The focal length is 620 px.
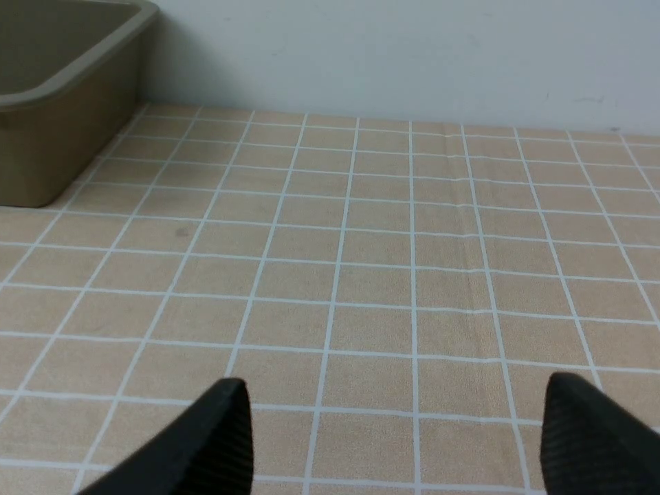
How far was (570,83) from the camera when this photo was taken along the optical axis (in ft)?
1.805

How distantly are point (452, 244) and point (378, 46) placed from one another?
223 millimetres

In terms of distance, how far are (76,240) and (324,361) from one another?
194mm

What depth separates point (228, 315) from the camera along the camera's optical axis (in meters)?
0.360

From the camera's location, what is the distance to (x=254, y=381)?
320 mm

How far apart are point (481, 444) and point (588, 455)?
0.203 meters

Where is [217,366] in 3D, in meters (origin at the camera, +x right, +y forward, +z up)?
(-0.058, 0.329, -0.062)

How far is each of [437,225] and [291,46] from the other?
0.232m

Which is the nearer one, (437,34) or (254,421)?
(254,421)

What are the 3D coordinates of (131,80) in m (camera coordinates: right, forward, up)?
(-0.165, 0.543, 0.140)

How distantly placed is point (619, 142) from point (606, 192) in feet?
0.320

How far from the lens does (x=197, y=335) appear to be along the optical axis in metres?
0.347

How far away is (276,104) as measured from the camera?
0.597 m

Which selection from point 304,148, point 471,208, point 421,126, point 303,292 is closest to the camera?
point 303,292

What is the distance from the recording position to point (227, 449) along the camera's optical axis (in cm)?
9.9

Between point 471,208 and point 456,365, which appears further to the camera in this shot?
point 471,208

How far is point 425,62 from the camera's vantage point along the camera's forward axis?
1.823ft

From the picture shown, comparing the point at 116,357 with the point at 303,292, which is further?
the point at 303,292

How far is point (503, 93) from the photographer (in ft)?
1.847

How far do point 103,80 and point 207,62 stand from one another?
0.127 m

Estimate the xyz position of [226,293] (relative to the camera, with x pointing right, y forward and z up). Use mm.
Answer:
(-61, 377, -28)

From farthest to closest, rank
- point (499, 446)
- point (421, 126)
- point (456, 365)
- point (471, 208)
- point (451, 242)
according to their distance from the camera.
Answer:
point (421, 126), point (471, 208), point (451, 242), point (456, 365), point (499, 446)

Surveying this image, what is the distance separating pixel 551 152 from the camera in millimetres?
534
